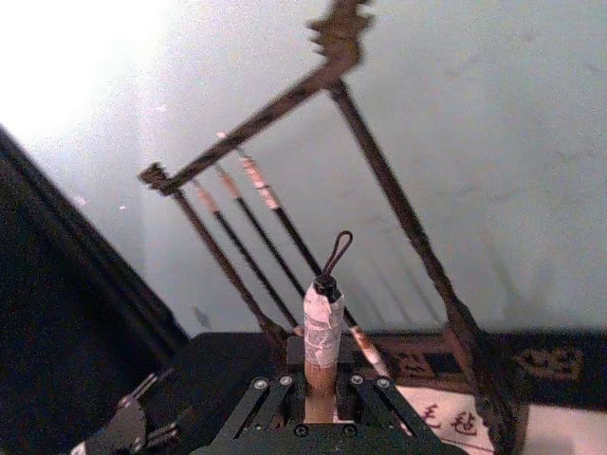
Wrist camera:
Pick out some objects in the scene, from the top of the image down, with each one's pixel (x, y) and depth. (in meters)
black curtain: [80, 330]; 0.960 m
white calligraphy felt mat: [453, 417]; 0.368 m

